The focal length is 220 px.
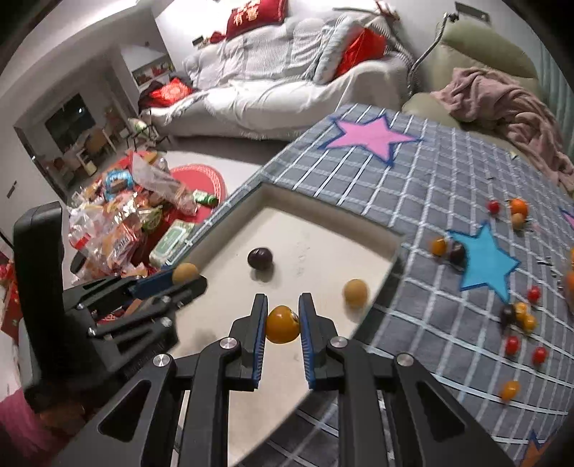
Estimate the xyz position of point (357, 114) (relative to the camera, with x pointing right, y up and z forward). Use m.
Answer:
(0.189, 0.326, 0.458)

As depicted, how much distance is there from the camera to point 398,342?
0.174 meters

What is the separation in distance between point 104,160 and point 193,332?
16.439ft

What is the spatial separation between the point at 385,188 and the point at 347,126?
0.226 m

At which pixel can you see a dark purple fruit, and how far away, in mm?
(259, 258), 241 mm

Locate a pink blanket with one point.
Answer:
(502, 104)

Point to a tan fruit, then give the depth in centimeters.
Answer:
(354, 292), 19.4 centimeters

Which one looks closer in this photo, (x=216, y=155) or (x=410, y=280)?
(x=410, y=280)

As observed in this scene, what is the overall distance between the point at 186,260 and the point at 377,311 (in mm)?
230

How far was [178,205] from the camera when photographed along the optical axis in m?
0.647

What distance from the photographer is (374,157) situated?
1.126 ft

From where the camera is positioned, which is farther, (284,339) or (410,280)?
(410,280)

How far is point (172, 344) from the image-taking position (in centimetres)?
11.1

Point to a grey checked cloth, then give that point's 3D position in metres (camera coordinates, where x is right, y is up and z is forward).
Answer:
(412, 179), at (0.206, 0.104, 0.293)

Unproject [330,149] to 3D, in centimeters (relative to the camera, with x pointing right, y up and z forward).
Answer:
(9.2, 18.2, 38.2)

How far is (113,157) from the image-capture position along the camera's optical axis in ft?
10.214

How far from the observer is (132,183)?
69.9cm

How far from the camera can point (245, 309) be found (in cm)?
23.1

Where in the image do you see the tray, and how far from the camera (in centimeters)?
(312, 236), 26.9 centimeters

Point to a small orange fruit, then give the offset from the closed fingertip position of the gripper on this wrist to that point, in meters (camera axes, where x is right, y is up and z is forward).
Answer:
(282, 324), offset (-0.001, -0.003, -0.024)

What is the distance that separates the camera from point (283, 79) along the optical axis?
125.0 cm

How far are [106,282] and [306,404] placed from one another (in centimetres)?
21.1
